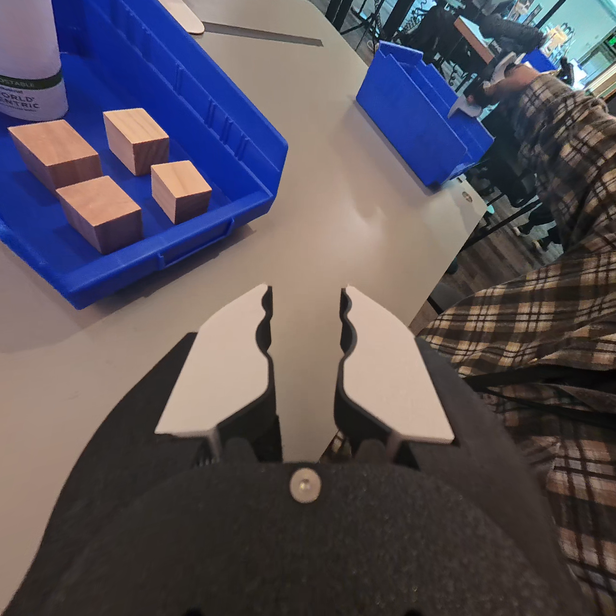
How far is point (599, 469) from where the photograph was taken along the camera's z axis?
20.1 centimetres

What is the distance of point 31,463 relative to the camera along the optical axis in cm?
16.2

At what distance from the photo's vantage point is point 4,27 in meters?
0.183

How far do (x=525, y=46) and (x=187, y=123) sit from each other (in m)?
0.694

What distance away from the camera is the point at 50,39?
209 mm

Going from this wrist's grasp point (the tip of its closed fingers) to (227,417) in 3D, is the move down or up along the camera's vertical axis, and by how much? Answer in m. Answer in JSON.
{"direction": "down", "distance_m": 0.037}

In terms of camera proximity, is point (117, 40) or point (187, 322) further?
point (117, 40)

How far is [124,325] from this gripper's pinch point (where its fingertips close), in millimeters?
168

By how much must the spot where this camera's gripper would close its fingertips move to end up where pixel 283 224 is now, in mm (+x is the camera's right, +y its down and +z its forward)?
(-31, -101, 197)

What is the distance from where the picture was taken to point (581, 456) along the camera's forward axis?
0.695 feet

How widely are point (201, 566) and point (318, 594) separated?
0.018 metres

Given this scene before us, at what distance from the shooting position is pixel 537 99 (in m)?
0.486

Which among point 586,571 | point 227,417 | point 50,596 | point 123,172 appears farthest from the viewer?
point 123,172

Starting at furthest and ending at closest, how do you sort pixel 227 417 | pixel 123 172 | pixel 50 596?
pixel 123 172
pixel 227 417
pixel 50 596

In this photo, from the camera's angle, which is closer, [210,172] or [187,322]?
[187,322]

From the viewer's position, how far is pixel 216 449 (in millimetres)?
64

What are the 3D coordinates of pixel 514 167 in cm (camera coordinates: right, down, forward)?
(146.8, -99.7, 184.0)

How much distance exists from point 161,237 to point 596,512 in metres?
0.386

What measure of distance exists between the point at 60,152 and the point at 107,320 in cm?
13.7

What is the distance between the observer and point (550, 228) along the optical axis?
10.589 ft

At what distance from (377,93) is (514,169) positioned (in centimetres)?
191.4

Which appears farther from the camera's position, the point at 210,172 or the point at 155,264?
the point at 210,172

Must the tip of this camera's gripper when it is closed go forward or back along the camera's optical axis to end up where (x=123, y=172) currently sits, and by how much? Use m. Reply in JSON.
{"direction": "forward", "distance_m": 0.121}

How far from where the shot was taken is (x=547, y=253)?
315.4 cm

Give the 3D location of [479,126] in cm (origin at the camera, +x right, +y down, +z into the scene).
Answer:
(41.4, -43.7, 62.4)

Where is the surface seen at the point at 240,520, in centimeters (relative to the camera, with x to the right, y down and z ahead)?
(-1.2, 3.7, 4.4)
